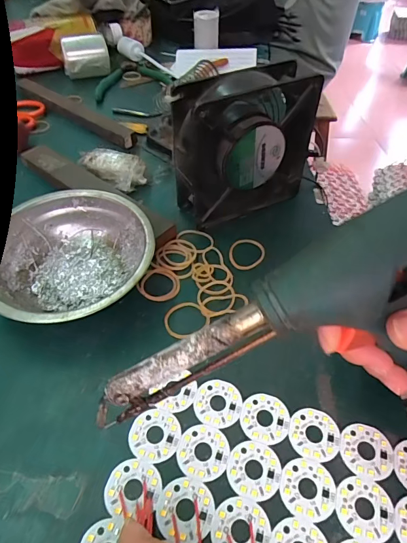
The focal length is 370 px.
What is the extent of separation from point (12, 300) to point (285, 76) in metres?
0.28

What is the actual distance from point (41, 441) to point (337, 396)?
0.19 metres

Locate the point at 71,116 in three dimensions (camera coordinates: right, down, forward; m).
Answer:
(-0.168, -0.198, 0.471)

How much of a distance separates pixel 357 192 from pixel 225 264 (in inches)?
31.12

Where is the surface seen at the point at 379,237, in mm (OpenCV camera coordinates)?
(69, -13, 145)

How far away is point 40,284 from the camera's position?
0.977 ft

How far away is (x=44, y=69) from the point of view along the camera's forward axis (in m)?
0.57

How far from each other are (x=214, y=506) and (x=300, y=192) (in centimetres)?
29.6

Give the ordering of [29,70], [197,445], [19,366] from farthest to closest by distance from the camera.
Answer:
[29,70]
[19,366]
[197,445]

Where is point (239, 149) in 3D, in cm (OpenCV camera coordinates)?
(2.9, -10.0, 30.2)

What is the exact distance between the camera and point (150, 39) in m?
0.67

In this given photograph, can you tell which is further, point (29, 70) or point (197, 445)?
point (29, 70)

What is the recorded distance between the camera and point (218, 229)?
1.136ft

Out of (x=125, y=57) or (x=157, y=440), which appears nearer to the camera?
(x=157, y=440)

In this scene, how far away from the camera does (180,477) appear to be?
21.0 centimetres

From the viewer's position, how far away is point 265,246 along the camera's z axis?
33.3 centimetres

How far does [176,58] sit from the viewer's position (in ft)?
1.99

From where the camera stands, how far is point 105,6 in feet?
1.95

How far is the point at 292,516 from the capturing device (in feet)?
0.65

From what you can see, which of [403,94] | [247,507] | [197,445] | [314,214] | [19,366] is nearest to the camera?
[247,507]

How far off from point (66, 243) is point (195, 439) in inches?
7.87

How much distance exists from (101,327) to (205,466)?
121 mm

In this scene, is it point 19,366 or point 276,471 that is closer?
point 276,471
